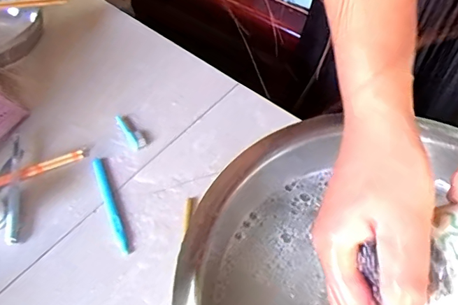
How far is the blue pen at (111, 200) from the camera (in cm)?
47.6
